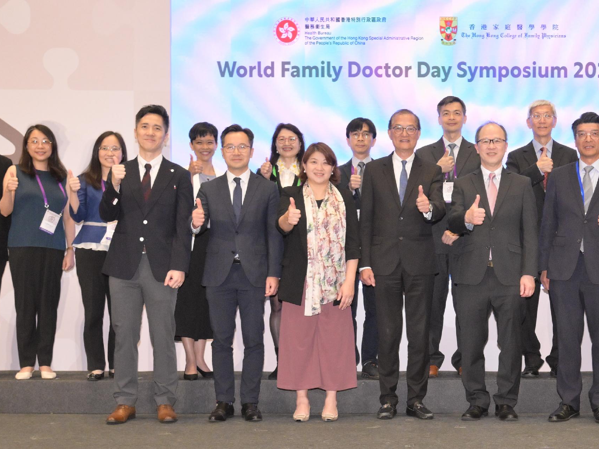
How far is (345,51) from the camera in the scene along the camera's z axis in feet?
18.4

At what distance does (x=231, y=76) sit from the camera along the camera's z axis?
568 centimetres

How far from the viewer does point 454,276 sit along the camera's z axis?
403cm

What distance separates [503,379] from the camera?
409cm

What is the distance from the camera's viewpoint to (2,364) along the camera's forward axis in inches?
232

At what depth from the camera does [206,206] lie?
416 cm

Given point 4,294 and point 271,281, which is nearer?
point 271,281

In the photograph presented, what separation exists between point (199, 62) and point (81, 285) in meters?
1.77

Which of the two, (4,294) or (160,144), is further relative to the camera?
(4,294)

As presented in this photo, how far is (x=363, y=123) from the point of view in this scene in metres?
4.64

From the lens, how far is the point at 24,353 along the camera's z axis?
4.94m

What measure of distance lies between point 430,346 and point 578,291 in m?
1.10

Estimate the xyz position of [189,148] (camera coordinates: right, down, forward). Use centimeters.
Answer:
(-71, -50, 571)

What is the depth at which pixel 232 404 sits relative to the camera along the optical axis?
14.3ft

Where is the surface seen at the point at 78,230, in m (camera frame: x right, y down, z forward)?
(-1.18, 0.03, 4.81)

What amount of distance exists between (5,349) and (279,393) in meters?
2.27

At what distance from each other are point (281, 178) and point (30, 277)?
1469mm

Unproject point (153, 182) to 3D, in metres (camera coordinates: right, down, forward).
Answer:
(-0.69, -0.20, 4.24)

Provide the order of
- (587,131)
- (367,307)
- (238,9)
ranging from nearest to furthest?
1. (587,131)
2. (367,307)
3. (238,9)

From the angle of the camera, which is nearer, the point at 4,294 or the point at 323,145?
the point at 323,145

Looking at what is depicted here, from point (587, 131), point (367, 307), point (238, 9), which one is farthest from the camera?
point (238, 9)

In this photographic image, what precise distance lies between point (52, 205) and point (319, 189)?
163 cm

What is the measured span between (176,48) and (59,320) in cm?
195
